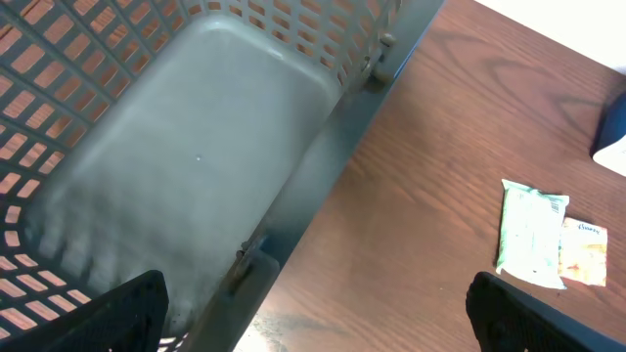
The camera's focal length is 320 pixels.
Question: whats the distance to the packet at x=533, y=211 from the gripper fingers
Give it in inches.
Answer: 17.5

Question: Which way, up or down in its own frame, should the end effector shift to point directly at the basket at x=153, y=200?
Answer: down

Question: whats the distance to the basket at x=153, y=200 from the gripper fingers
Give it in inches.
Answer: 13.9

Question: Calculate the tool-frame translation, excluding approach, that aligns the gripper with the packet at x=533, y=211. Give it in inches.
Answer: 11.6 to the right and 6.2 down

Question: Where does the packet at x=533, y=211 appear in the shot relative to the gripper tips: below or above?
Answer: above

